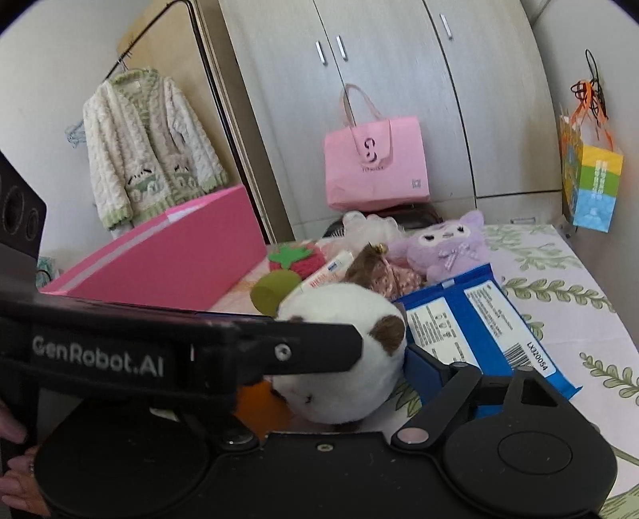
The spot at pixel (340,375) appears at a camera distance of 4.5 inches.
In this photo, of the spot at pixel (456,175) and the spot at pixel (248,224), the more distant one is the spot at pixel (456,175).
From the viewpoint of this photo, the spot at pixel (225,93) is 41.0 inches away.
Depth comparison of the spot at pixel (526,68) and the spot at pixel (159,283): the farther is the spot at pixel (526,68).
